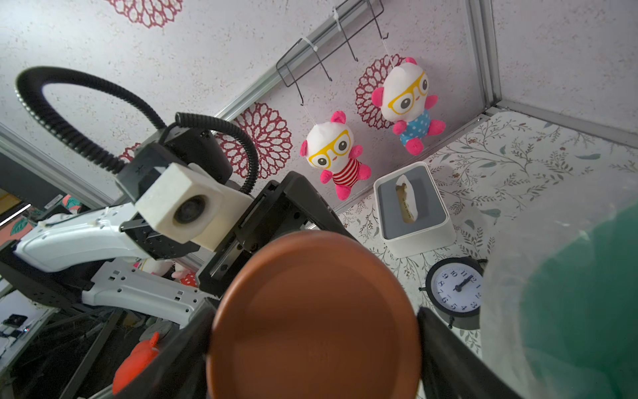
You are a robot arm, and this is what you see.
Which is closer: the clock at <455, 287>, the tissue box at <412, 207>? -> The clock
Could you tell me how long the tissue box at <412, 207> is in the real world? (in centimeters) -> ~18.8 cm
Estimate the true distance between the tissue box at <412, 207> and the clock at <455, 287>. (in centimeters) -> ~15.5 cm
